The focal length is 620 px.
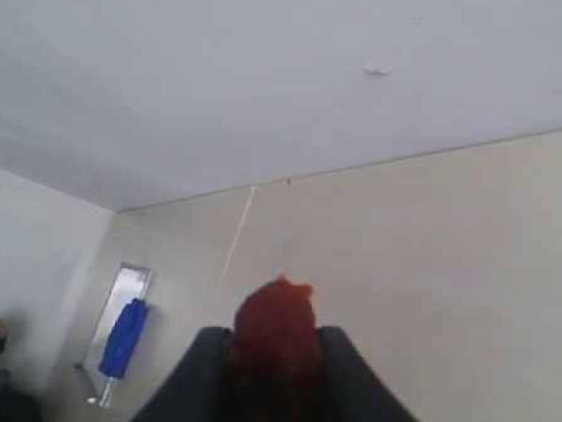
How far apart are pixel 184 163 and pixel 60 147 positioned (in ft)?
1.129

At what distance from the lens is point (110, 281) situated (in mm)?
1684

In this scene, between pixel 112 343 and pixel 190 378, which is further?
pixel 112 343

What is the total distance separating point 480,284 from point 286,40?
0.724ft

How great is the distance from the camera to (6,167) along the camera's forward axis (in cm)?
169.7

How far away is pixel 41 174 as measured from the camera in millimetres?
1664

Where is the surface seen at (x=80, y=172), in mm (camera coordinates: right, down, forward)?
(-460, -89, 1411)

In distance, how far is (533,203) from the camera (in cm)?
43.1

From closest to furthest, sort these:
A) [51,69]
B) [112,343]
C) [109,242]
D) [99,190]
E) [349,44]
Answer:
[349,44], [51,69], [112,343], [99,190], [109,242]

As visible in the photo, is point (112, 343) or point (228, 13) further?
point (112, 343)

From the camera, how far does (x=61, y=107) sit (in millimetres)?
847

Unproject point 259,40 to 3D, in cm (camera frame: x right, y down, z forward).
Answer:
(-1.5, -12.3, 44.5)

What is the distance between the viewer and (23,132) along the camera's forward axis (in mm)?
1136

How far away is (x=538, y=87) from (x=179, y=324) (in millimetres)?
755

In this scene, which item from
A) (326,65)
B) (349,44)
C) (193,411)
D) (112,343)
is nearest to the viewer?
(193,411)

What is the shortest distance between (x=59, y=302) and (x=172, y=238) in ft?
2.778

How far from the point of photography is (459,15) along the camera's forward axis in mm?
336

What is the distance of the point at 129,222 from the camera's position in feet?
5.832

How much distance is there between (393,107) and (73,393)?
1.344m

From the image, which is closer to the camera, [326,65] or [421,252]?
[326,65]

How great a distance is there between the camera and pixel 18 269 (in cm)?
186.0

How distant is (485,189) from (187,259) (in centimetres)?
72.9

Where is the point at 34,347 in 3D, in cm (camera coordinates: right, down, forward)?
(-75.7, 41.8, 189.9)
